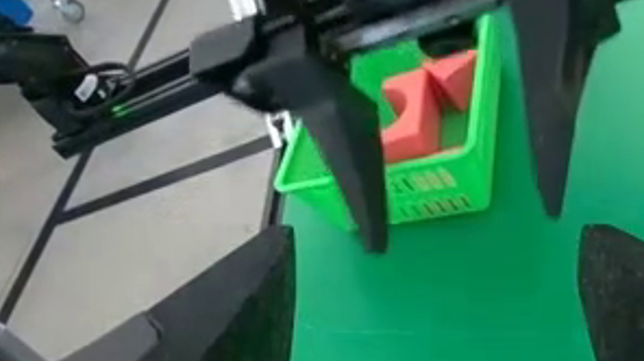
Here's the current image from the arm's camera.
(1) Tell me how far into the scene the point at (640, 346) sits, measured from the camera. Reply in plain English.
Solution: Seen from the camera, the point at (640, 346) lies at a depth of 8.4 centimeters.
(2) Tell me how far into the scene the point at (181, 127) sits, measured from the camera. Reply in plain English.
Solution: Seen from the camera, the point at (181, 127) lies at a depth of 213.2 centimeters.
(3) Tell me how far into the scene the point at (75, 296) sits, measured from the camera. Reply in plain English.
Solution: Seen from the camera, the point at (75, 296) lies at a depth of 182.4 centimeters.
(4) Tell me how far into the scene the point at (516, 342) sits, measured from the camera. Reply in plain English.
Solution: Seen from the camera, the point at (516, 342) lies at a depth of 31.9 centimeters.
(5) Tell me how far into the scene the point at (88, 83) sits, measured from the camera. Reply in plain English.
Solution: Seen from the camera, the point at (88, 83) lies at a depth of 64.1 centimeters.
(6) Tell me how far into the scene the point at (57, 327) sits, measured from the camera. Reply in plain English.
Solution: Seen from the camera, the point at (57, 327) lies at a depth of 177.7 centimeters.
